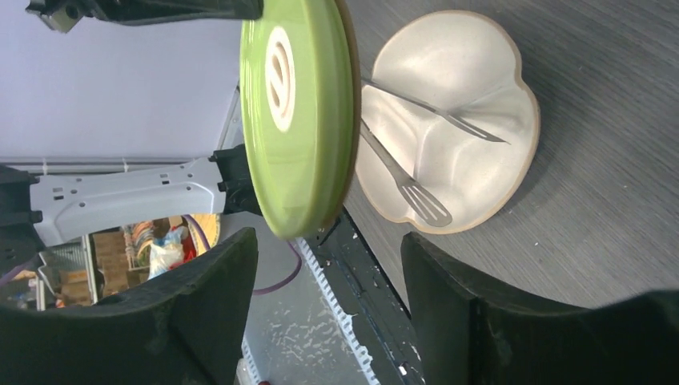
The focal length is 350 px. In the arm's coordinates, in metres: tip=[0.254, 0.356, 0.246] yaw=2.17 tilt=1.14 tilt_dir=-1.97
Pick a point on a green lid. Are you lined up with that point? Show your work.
Green lid: pixel (295, 56)
Where the gripper would land if lowered vertically: (535, 216)
Offset right in the image ≈ 0.016 m (measured parallel to the ground, though from here the point appears left of the landing spot)
Offset up in the image ≈ 0.066 m
Image right, in the arm's axes = (cos(yaw), sin(yaw)) = (cos(2.17), sin(2.17)) = (-0.564, 0.826)
Image up, in the arm's axes = (-sin(yaw), cos(yaw)) = (-0.826, -0.564)
Move = offset right * image right + offset up * image up = 0.016 * (-0.564, 0.826) + 0.066 * (-0.826, -0.564) = (-0.064, -0.024) m
Goal = tip + move = (0.254, 0.356) + (-0.064, -0.024) = (0.190, 0.332) m
Length of the move = sqrt((-0.064)^2 + (-0.024)^2) = 0.068 m
Lined up (within 0.02 m)? 0.068 >= 0.02, so no
